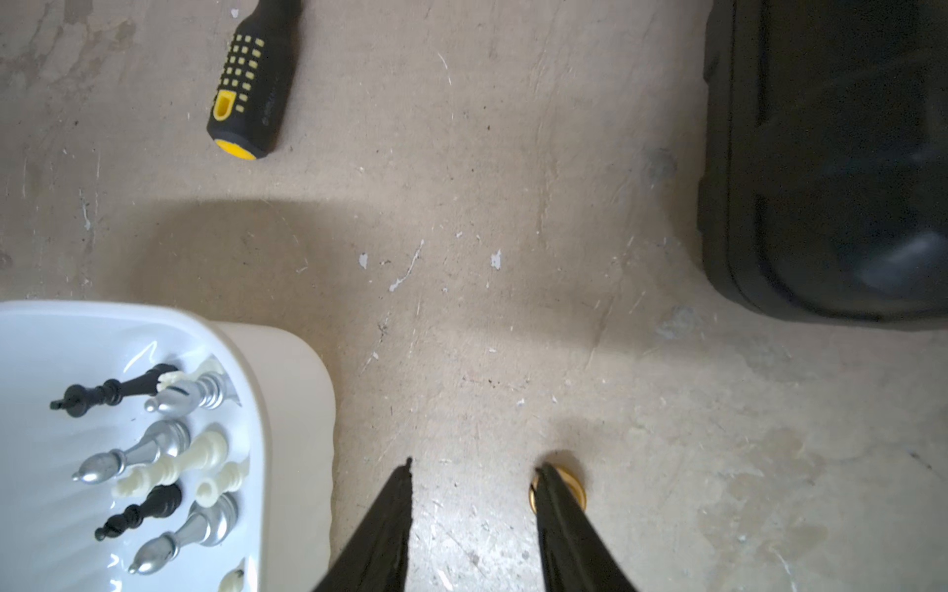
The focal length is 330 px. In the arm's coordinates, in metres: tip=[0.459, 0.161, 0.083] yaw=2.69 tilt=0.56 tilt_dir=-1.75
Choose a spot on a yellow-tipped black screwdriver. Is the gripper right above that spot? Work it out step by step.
Yellow-tipped black screwdriver: pixel (248, 107)
Going straight down, the gripper lands at: (497, 417)
Gap right in the picture ≈ -0.122 m
Gap up in the picture ≈ 0.141 m
Picture right, in the arm's axes = (cos(yaw), sin(yaw)) = (cos(2.69), sin(2.69)) = (-0.900, 0.436)
Picture up, in the arm's axes = (-sin(yaw), cos(yaw)) = (-0.436, -0.900)
Move = gap right × picture right + gap up × picture up = -0.122 × (-0.900, 0.436) + 0.141 × (-0.436, -0.900) = (0.048, -0.180) m
New position = tip + move = (0.459, 0.161) + (0.048, -0.180) = (0.507, -0.019) m
Distance to move = √(0.048² + (-0.180)²) = 0.186 m
Lined up (within 0.02 m)? 0.186 ≥ 0.02, so no
